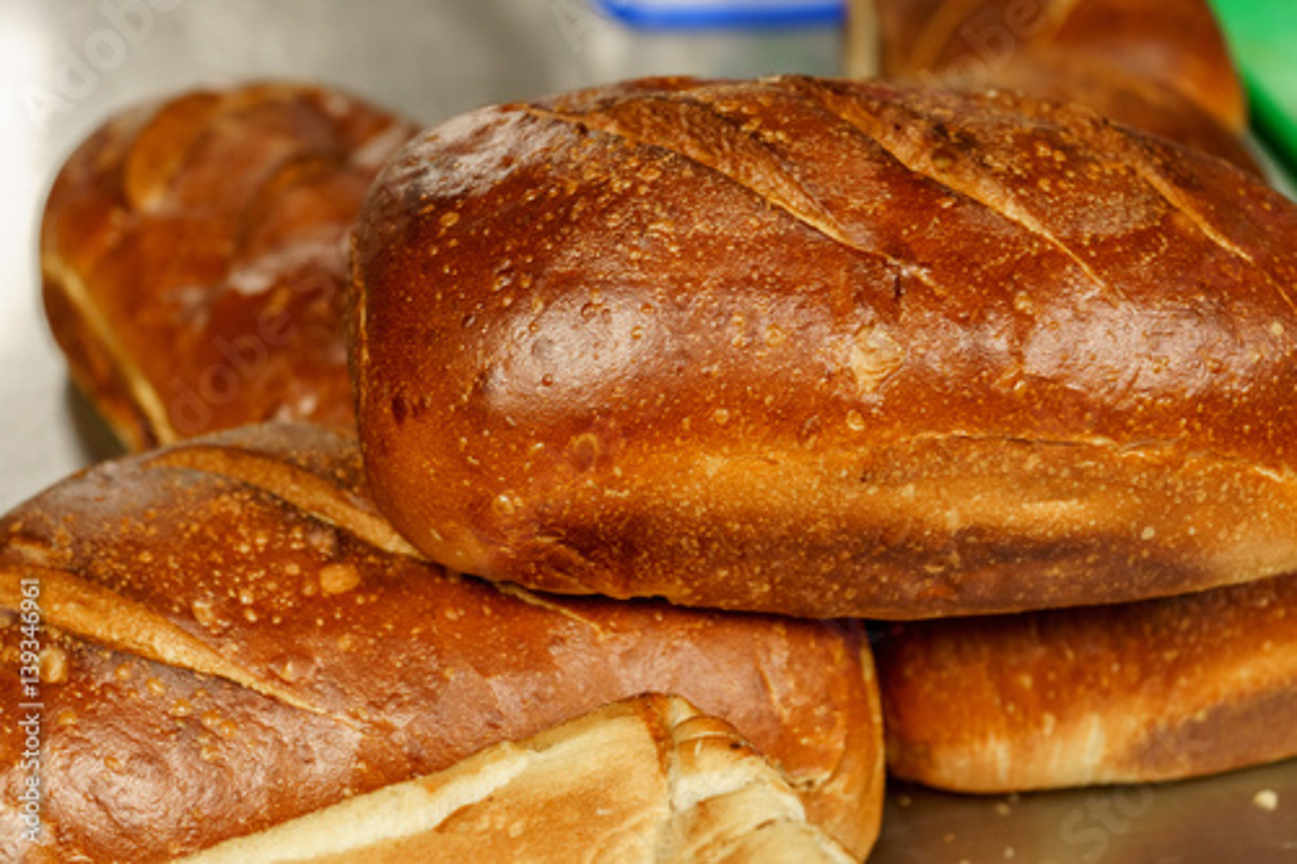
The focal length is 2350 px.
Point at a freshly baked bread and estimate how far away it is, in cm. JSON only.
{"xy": [211, 258], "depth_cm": 73.4}
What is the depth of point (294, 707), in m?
0.529
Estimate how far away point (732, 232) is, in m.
0.527
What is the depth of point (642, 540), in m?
0.535
